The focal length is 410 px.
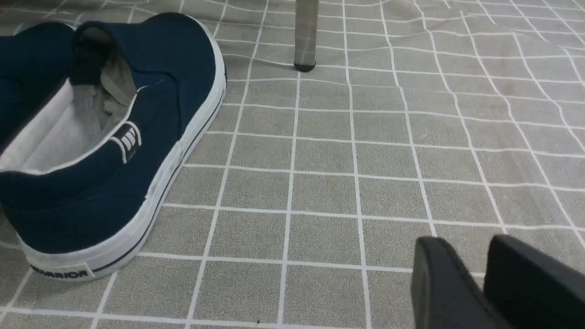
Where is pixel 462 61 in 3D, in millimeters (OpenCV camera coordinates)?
(191, -131, 492)

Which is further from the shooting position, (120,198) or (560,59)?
(560,59)

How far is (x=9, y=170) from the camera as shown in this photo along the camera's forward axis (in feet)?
0.694

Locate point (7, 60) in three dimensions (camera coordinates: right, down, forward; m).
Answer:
(-0.227, -0.086, 0.320)

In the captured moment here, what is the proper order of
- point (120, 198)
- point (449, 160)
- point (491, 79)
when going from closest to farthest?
point (120, 198), point (449, 160), point (491, 79)

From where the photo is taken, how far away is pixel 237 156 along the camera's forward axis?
354mm

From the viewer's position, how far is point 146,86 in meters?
0.280

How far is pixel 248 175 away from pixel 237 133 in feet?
0.186

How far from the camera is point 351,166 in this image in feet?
1.141

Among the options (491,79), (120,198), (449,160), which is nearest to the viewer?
(120,198)

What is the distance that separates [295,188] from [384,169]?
3.07 inches

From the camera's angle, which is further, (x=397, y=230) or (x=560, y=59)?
(x=560, y=59)

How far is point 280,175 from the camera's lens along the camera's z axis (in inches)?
13.31

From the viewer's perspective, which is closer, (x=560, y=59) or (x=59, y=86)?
(x=59, y=86)

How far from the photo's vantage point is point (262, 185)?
329mm

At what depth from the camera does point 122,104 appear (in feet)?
1.109

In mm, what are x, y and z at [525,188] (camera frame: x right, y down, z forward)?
(182, 13, 339)

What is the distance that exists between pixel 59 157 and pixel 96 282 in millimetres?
90

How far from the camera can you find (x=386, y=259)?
27.9 centimetres

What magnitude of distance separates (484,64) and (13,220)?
47.9 cm

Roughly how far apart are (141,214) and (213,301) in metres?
0.073

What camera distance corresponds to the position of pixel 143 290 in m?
0.259

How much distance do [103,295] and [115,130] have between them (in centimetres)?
10.2
